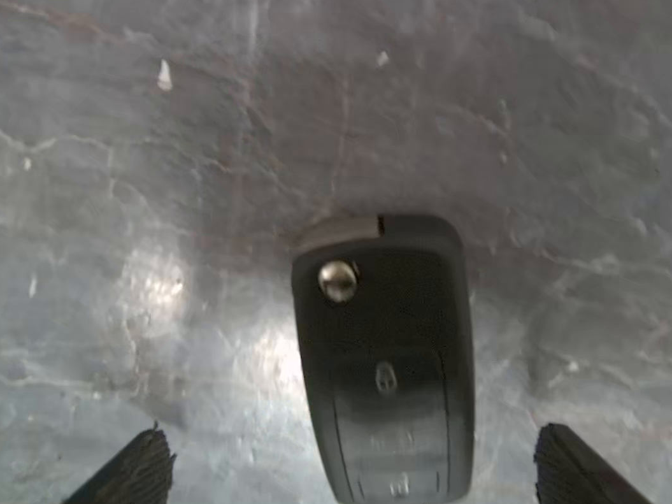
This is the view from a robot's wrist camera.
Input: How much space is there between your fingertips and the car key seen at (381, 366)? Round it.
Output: 3 cm
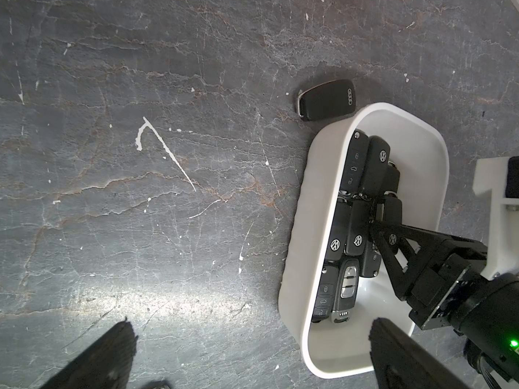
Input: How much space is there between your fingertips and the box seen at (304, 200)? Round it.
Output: 17 cm
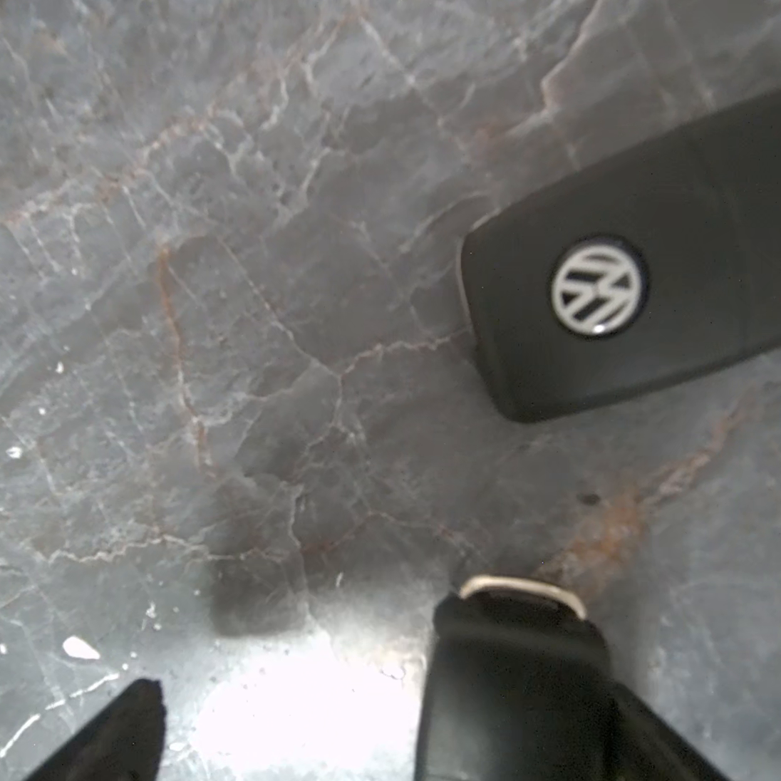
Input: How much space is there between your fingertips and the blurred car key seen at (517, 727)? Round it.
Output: 3 cm
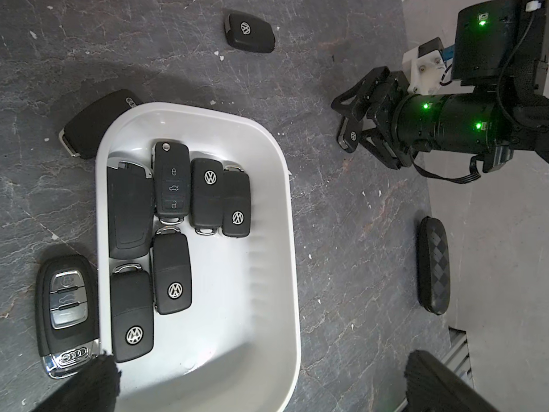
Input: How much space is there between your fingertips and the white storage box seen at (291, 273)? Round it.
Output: 19 cm
